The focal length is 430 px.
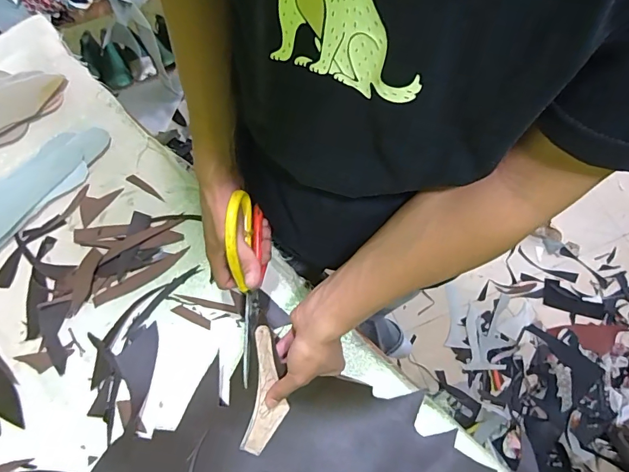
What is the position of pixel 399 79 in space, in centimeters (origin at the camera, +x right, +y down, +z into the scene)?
(5.1, -9.4, 25.5)

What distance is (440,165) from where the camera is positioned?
303mm

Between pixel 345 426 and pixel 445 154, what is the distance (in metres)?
0.35

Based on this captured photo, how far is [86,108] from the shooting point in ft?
2.31

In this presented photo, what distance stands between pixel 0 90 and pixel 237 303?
0.53 m

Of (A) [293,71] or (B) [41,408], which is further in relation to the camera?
(B) [41,408]

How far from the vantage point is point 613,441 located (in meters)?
1.07

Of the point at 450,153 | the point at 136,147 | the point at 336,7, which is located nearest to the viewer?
the point at 336,7

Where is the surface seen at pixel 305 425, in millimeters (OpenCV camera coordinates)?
(-10, 221, 501)

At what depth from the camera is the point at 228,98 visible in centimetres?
42.6

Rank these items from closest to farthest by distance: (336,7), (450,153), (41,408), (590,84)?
(590,84), (336,7), (450,153), (41,408)

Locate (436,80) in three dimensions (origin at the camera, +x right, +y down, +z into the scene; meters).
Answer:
(0.070, -0.089, 0.242)

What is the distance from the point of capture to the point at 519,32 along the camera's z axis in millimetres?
195

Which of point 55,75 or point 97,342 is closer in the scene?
point 97,342

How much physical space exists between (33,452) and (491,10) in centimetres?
63.3

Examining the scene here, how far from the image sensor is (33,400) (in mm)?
537

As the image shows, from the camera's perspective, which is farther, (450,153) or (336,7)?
(450,153)

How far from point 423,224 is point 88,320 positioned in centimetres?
46.5

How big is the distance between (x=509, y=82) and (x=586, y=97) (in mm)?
45

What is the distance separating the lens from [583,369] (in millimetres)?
1159

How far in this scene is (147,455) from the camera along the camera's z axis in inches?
19.69

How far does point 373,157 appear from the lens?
323 millimetres

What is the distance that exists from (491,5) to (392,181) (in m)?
0.15
